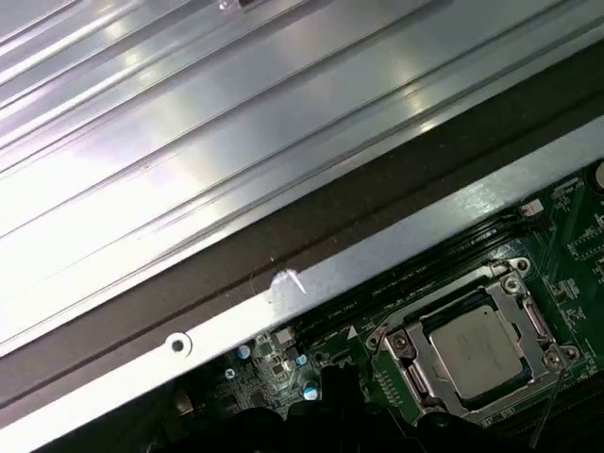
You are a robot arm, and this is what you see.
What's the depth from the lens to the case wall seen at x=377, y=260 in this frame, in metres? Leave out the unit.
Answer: 0.067
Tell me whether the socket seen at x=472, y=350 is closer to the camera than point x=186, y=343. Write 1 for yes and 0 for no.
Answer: 0
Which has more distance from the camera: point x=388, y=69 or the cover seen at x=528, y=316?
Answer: point x=388, y=69
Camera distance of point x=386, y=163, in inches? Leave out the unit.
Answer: 2.6
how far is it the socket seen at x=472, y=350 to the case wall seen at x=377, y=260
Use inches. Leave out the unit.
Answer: 6.6
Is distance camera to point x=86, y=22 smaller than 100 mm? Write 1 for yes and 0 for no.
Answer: 0
